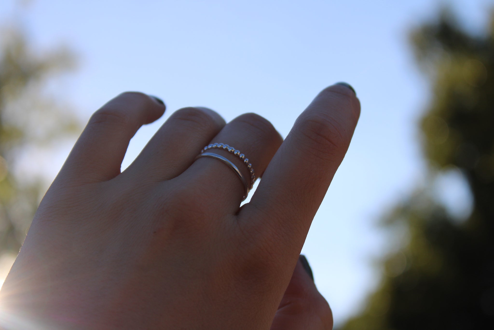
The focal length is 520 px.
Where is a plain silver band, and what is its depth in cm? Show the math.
Position in the image: (229, 164)
Opposite edges: (203, 152), (248, 186)
Size in pixels = √((248 − 203)² + (186 − 152)²) = 56 px
Real size ≈ 1.9 cm
Distance from the camera = focal length × real size / size in pixels = 520 × 1.9 / 56 = 17.6 cm
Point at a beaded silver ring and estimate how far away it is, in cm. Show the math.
Position in the image: (236, 154)
Opposite edges: (212, 143), (255, 176)
Size in pixels = √((255 − 212)² + (176 − 143)²) = 54 px
Real size ≈ 1.8 cm
Distance from the camera = focal length × real size / size in pixels = 520 × 1.8 / 54 = 17.3 cm
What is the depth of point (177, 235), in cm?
15.9
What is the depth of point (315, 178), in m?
0.166
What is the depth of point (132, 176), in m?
0.176
